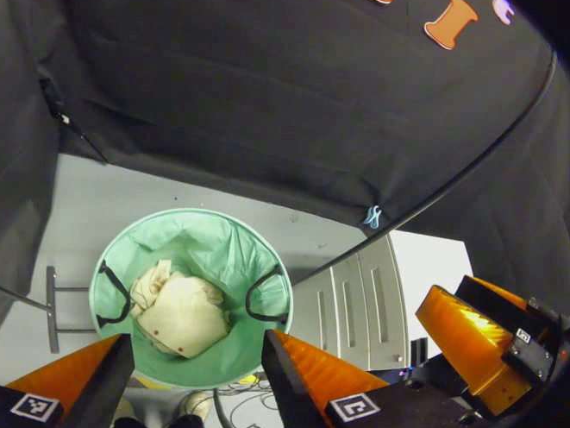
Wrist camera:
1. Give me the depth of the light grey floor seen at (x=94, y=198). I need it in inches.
The light grey floor seen at (x=94, y=198) sits about 31.8 in away.
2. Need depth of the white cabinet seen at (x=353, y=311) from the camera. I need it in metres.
The white cabinet seen at (x=353, y=311) sits about 0.680 m away.
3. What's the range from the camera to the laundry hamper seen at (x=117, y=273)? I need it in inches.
16.6 in.
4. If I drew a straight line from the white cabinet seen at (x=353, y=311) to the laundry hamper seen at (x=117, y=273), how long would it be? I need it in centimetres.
Just about 57.9 cm.
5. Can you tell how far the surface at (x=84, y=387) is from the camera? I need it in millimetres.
65 mm, roughly.
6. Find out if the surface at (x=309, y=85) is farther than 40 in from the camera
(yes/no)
No.
